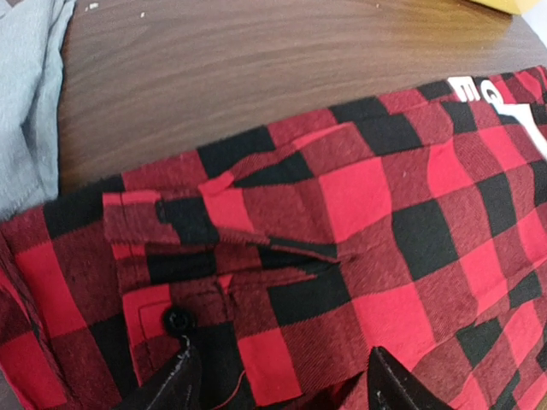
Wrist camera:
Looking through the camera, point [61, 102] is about 13.5 cm away.
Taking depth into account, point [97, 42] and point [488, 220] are 29.3 cm apart.
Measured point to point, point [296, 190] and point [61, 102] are 15.7 cm apart.
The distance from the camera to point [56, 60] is 13.3 cm.
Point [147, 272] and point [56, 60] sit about 16.0 cm from each other.
